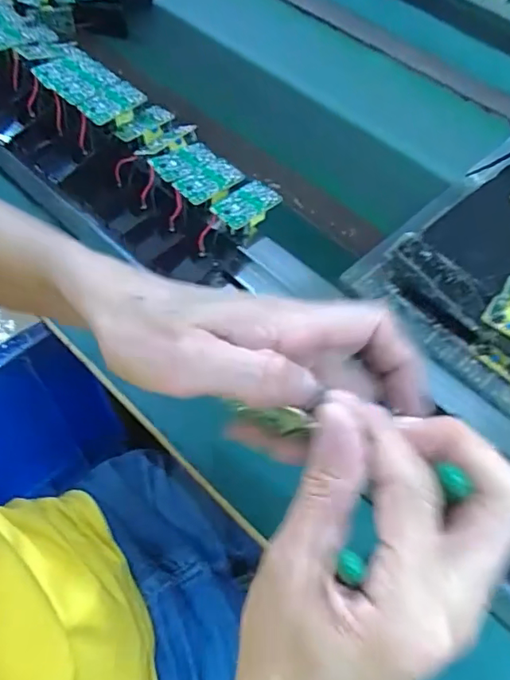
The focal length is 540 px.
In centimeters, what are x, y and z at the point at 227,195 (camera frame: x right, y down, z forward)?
(-2.7, -13.9, 51.9)

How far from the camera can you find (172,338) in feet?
0.72

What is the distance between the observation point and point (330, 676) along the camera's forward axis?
0.18 metres

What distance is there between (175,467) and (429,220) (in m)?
0.38

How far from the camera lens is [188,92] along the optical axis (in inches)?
35.56

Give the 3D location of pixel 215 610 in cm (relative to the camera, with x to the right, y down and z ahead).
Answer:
(-3.9, 26.8, 53.3)

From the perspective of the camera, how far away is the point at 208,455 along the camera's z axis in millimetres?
498

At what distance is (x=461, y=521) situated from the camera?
0.649ft

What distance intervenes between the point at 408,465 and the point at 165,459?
42.1cm

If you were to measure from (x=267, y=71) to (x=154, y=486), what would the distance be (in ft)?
2.09

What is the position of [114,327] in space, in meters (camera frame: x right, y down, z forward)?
(-0.063, -0.006, 0.240)

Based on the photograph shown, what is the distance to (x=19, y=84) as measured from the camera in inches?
23.17

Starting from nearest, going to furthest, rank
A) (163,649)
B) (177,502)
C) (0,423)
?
(163,649) < (177,502) < (0,423)

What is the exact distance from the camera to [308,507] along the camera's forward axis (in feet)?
0.65

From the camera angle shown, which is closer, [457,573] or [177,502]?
[457,573]

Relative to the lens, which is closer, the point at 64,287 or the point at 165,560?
the point at 64,287

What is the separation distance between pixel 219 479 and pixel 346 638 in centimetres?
32.4

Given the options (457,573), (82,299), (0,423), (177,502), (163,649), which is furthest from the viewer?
(0,423)

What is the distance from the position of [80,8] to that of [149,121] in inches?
14.20

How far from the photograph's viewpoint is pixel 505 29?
805 mm

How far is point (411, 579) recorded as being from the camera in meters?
0.18

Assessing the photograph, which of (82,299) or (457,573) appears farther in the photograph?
(82,299)

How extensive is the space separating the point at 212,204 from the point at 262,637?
15.41 inches
